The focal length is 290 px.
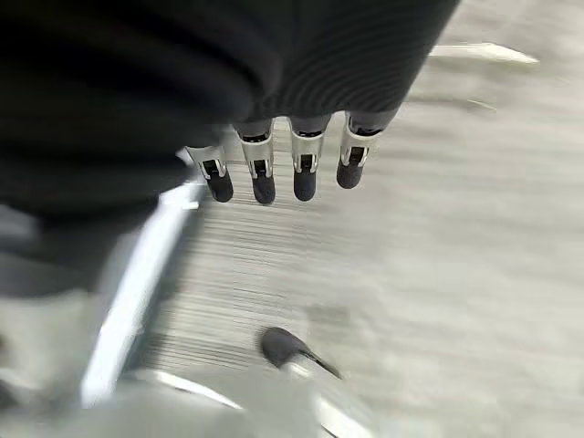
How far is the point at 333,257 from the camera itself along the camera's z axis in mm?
588

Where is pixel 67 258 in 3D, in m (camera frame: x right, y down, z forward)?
(-0.089, 0.011, 0.120)

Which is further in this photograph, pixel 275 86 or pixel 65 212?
pixel 65 212

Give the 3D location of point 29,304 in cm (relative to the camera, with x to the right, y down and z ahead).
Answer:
(-12.8, 3.7, 14.7)

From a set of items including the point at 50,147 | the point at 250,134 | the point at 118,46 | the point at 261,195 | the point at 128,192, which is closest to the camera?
the point at 118,46

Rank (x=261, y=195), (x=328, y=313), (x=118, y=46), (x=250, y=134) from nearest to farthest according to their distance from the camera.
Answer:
1. (x=118, y=46)
2. (x=250, y=134)
3. (x=261, y=195)
4. (x=328, y=313)

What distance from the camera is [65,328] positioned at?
19.0 cm

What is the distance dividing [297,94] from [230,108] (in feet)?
0.052

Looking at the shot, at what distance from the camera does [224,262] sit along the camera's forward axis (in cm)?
60.3

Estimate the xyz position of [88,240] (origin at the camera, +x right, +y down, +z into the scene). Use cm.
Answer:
(-6.4, 0.2, 9.6)

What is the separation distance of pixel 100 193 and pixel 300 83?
6.5 cm

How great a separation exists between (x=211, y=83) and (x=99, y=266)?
0.409 ft

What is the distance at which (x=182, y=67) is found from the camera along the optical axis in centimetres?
5.0

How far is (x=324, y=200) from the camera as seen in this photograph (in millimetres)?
618

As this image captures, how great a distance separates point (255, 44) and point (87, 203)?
0.071 metres

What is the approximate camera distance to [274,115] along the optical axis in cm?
7.7

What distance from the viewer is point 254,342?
0.555 m

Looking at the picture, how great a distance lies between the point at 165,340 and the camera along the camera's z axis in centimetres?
57.0

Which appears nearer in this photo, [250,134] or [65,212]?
[65,212]

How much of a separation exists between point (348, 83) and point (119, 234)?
87 mm

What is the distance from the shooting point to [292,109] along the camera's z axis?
0.073m

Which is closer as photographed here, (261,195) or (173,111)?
(173,111)

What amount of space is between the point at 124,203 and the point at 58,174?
0.019m
